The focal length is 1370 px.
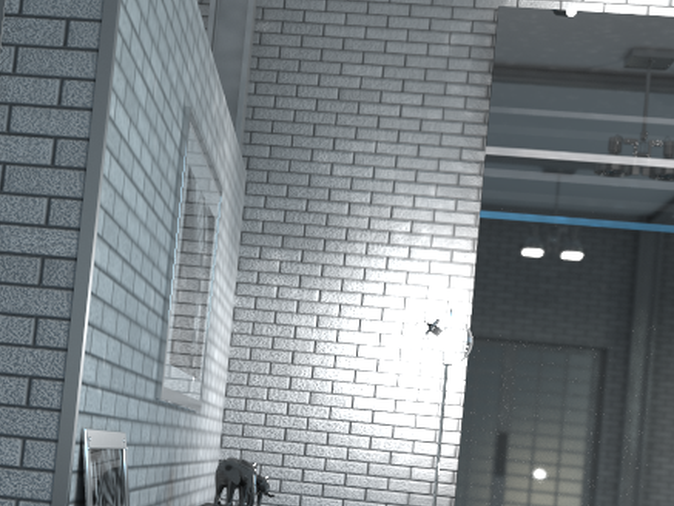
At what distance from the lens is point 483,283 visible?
298 inches

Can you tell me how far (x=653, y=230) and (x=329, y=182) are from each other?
176 cm

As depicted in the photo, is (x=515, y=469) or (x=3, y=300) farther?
(x=515, y=469)

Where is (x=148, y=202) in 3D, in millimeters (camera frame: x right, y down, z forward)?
(-562, -151, 4076)

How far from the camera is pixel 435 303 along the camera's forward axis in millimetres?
7710

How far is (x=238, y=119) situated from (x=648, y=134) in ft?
7.24

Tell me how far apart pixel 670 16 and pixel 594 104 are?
24.4 inches

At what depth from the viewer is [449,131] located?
309 inches

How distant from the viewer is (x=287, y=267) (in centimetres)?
773

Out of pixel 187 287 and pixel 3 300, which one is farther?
pixel 187 287

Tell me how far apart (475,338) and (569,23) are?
1.79 metres

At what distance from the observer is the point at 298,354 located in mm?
7664

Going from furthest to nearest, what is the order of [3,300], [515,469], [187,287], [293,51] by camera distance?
[293,51] → [515,469] → [187,287] → [3,300]

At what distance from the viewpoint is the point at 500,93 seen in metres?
7.73

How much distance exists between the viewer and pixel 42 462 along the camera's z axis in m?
3.12

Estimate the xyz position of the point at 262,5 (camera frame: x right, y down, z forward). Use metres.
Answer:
(-0.43, -1.41, 7.94)

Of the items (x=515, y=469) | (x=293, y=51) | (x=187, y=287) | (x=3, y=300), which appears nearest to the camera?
(x=3, y=300)

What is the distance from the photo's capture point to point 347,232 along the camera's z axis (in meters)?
7.76

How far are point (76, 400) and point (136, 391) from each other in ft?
3.29

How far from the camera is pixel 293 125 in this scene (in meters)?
7.85

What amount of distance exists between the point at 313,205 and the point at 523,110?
1.24 m

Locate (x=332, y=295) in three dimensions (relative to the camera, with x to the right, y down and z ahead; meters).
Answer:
(-0.03, 0.24, 7.71)
